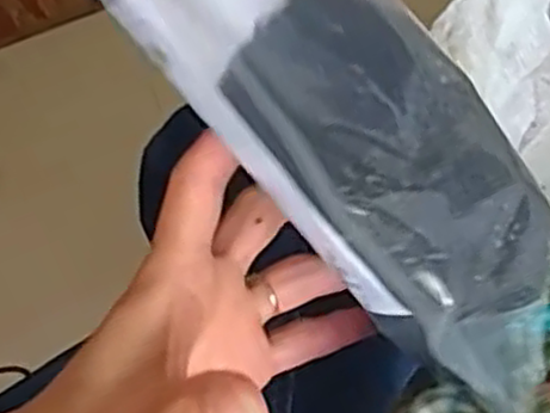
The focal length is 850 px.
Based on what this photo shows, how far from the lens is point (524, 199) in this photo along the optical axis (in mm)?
274

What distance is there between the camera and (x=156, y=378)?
265 mm

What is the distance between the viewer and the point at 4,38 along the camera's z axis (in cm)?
130.2

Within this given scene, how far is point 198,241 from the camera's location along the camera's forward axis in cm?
29.3

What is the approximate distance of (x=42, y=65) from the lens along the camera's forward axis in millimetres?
1323

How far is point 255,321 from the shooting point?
0.331m

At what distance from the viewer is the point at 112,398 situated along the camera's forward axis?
271 mm

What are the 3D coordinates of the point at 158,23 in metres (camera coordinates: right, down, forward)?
(-0.030, -0.049, 0.235)

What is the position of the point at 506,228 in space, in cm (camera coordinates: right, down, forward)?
(7.5, 0.7, 26.8)

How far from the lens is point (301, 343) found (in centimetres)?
34.6

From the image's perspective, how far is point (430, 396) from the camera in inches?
10.50
